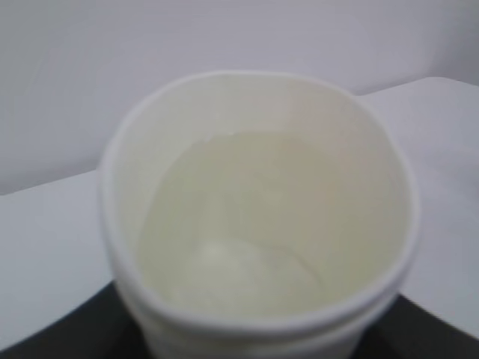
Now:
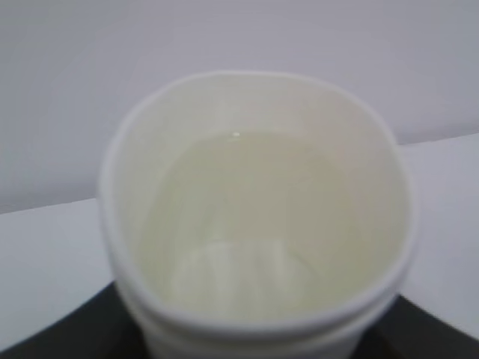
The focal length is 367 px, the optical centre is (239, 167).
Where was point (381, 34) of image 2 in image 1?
[129, 30]
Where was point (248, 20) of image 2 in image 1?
out of view
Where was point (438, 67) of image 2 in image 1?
[203, 62]
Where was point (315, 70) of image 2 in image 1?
[61, 70]
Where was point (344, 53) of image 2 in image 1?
[92, 50]
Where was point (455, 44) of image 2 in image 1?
[214, 39]
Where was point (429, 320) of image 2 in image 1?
on the gripper
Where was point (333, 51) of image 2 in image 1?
[76, 48]
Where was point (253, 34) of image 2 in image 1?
out of view
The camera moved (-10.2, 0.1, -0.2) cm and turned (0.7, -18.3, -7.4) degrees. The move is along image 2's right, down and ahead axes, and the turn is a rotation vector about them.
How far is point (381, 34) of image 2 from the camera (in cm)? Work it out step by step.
Same point in image 1: (129, 30)
Lens distortion: small
Corrected for the turn = (129, 30) rotated by (-0.7, 18.3, 7.4) degrees = (267, 35)
Parallax in x = 267 - 381 = -114 px
Pixels from centre = 267 - 239 = 28 px
Depth = (focal length * move right - pixels from centre * move ahead) / parallax = (367 * (-10.2) - 28 * (-0.2)) / (-114) = (-3743.4 - (-5.6)) / (-114) = -3737.8 / (-114) = 32.8 cm
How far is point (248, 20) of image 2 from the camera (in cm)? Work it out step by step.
Same point in image 1: out of view, so can't triangulate
Depth: about 29.5 cm
